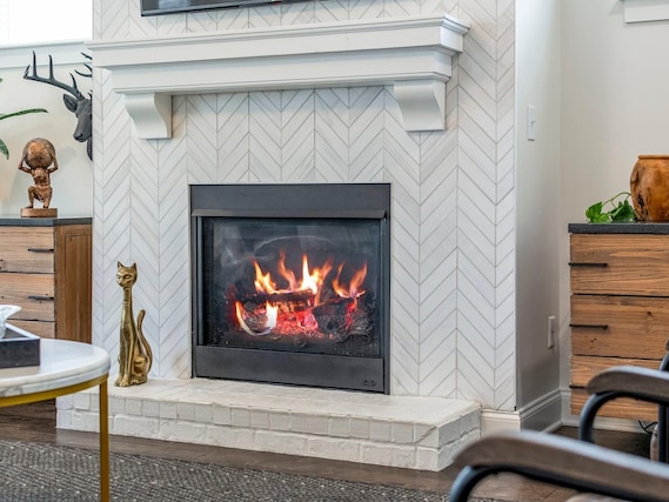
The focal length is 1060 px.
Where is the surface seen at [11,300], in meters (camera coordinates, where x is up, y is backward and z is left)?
(-0.20, -4.29, 1.31)

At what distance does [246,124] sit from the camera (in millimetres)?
3900

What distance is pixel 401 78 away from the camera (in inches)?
136

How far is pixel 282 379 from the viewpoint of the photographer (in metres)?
3.87

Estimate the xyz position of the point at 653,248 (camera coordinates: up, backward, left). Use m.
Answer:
(0.01, -3.29, -0.98)

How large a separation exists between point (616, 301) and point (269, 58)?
4.60ft

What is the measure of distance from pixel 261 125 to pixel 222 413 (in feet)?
3.46

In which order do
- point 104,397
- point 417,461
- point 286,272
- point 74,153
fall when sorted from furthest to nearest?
point 74,153 → point 286,272 → point 417,461 → point 104,397

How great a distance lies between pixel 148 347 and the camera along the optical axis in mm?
3930

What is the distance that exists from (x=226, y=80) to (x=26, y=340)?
1.56m

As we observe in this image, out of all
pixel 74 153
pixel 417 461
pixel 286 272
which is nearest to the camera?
pixel 417 461

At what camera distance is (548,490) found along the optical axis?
10.2ft

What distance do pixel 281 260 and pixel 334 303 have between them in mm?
261

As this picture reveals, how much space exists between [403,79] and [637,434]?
5.01ft

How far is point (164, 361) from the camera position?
4.08m

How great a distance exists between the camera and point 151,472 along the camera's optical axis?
10.7 feet

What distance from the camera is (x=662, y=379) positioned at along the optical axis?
1.60 m

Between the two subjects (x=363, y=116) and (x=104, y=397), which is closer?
(x=104, y=397)

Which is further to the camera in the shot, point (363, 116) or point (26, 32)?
point (26, 32)

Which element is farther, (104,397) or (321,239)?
(321,239)

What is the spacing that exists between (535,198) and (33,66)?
7.61 ft

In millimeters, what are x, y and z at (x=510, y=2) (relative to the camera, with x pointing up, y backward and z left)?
(815, -3497, -579)

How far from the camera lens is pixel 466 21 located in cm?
355
